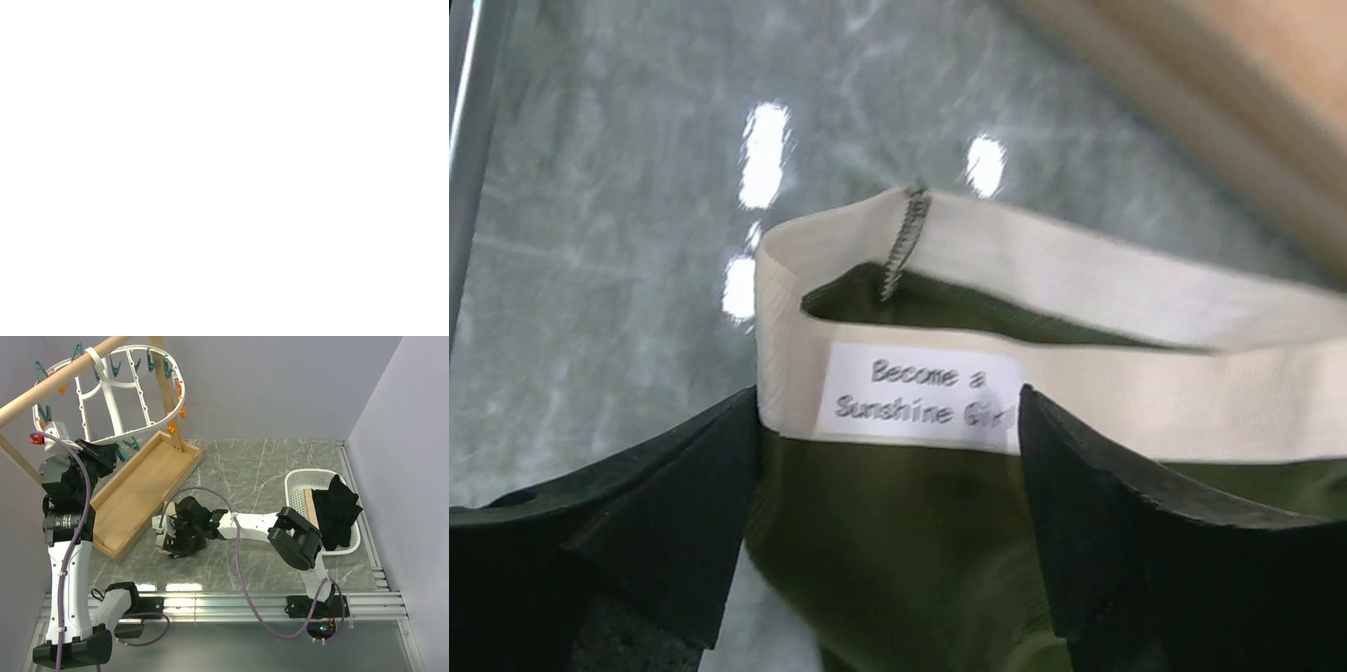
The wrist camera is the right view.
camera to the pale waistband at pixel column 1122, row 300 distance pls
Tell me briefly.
Close to 19.0 centimetres.

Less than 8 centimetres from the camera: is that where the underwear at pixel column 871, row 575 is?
No.

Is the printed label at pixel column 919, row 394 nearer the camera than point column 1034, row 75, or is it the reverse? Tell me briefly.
Looks like the printed label at pixel column 919, row 394.

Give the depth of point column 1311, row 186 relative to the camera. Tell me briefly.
Depth: 17.9 centimetres.

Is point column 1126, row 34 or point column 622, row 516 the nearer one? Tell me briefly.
Pretty sure it's point column 622, row 516.

